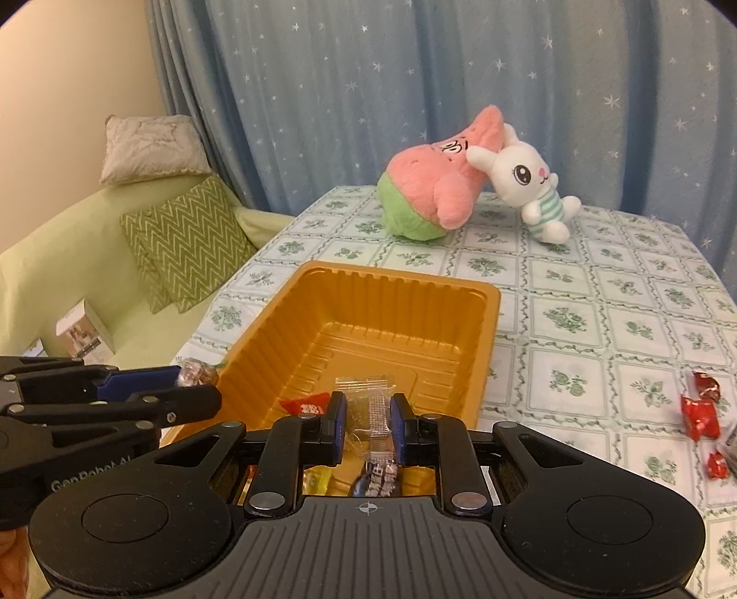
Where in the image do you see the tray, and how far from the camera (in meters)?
(391, 304), 0.353 meters

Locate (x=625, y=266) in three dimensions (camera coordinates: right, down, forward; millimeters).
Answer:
(381, -77, 401)

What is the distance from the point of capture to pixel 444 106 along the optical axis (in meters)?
0.735

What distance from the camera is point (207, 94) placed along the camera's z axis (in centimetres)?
98.6

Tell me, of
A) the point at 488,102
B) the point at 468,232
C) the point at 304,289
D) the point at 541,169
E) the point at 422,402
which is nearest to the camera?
the point at 422,402

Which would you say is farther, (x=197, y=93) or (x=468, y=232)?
(x=197, y=93)

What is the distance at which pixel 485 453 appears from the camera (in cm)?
8.4

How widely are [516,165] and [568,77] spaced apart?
333 millimetres

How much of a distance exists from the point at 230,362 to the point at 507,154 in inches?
17.20

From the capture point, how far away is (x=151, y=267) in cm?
101.4

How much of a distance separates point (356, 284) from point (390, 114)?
63.5cm

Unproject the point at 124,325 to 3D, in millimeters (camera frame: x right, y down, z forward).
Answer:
(-865, 22, 1006)

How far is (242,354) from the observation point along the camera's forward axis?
0.290 meters

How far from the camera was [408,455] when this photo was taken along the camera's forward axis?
0.306 ft

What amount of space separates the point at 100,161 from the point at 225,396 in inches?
54.14

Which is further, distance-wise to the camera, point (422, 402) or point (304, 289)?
point (304, 289)

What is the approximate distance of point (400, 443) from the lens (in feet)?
0.316

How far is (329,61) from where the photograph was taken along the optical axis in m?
0.739
